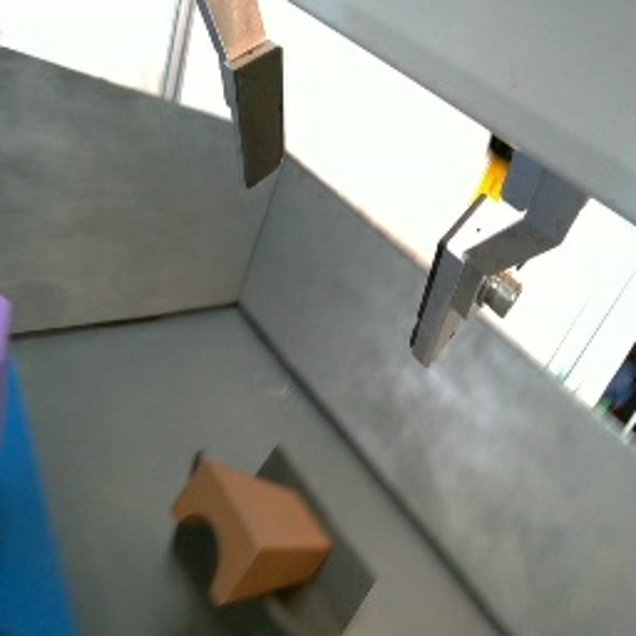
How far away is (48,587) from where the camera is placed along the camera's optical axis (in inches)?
7.89

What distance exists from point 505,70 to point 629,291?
1.732 ft

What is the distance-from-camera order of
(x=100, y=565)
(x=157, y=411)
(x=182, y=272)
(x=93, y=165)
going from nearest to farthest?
(x=100, y=565) < (x=157, y=411) < (x=93, y=165) < (x=182, y=272)

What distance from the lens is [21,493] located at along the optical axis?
0.737 feet

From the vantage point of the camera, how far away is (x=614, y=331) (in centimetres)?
46.5

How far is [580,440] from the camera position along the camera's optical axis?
1.368 ft

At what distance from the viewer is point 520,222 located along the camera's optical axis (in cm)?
9.1

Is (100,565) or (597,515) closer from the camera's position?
(100,565)

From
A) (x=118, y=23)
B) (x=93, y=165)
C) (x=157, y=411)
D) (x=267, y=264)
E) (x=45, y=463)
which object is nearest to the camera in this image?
(x=45, y=463)

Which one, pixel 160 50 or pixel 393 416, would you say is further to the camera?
pixel 160 50

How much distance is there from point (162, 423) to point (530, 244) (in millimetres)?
349

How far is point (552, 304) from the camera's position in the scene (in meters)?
0.518

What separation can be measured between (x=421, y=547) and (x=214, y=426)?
0.763 feet

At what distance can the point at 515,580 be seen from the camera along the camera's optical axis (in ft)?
1.244

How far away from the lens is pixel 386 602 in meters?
0.340

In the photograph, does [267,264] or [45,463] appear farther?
[267,264]

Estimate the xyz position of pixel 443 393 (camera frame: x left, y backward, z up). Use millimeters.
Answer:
(-157, -460, -65)

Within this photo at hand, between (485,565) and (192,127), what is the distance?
0.523 meters

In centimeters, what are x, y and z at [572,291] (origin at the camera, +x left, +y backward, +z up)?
(-34.1, -50.2, 2.8)

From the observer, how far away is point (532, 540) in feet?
1.277

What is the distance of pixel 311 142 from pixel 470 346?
41.2 centimetres

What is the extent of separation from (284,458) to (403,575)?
143mm

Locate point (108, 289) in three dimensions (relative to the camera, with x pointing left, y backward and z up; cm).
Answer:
(22.0, -42.0, 2.5)
